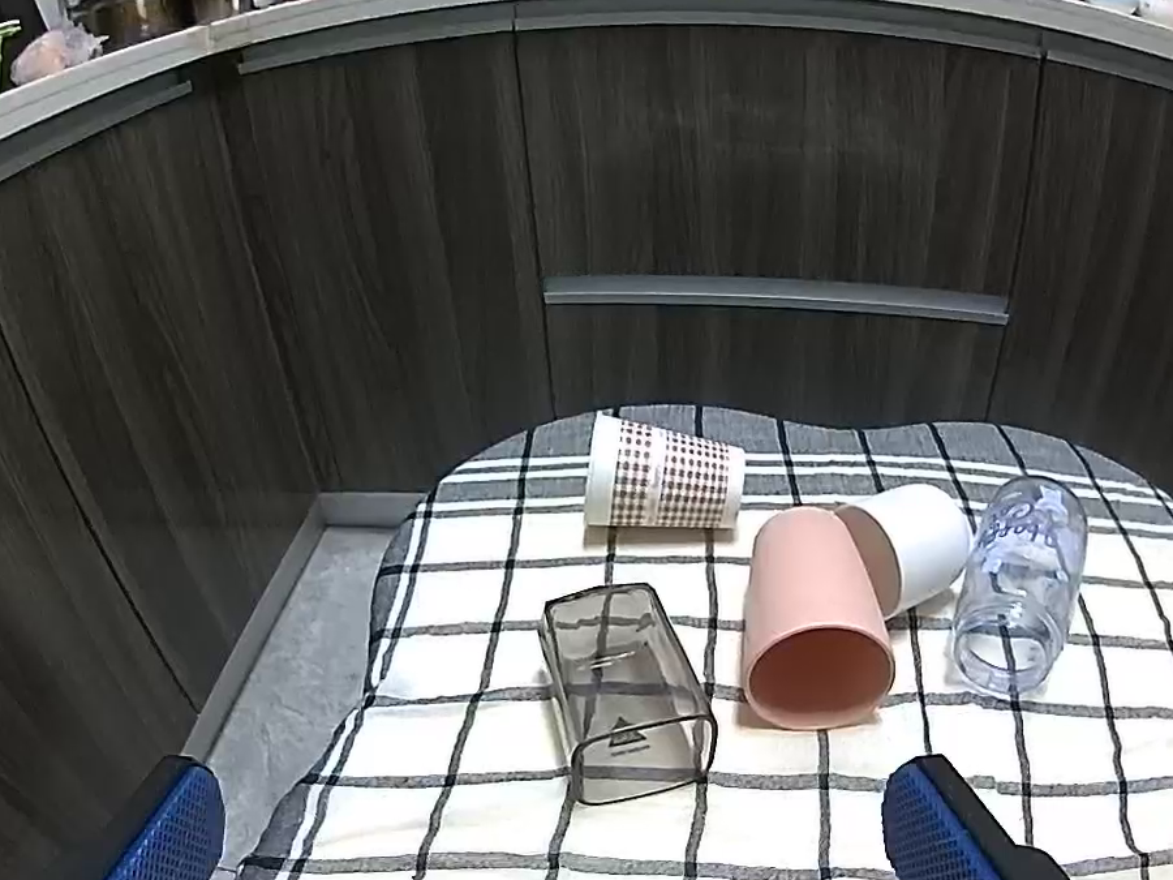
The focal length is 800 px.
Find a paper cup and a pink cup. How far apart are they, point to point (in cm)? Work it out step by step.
Paper cup: pixel (652, 477), depth ≈ 47.5 cm
Pink cup: pixel (819, 660), depth ≈ 39.5 cm
Difference across the image ≈ 12.6 cm
Depth difference = 47.5 − 39.5 = 8.0 cm
Distance = √(difference across the image² + depth difference²) = √(12.6² + 8.0²) = 14.9 cm
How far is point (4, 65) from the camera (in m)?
0.860
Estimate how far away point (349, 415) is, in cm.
114.6
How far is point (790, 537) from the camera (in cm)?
41.3
